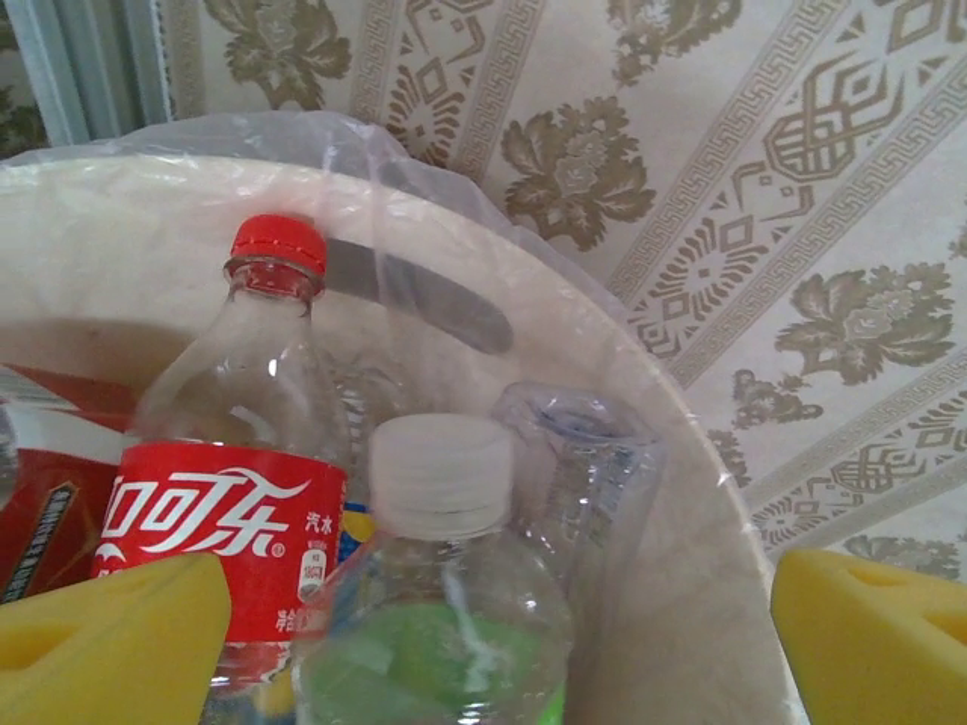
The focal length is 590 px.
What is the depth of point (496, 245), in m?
0.208
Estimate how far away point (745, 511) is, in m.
0.167
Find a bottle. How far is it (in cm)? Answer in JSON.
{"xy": [233, 472], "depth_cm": 14.6}
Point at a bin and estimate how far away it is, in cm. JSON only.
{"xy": [115, 240], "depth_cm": 19.7}
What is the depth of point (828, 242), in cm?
23.2
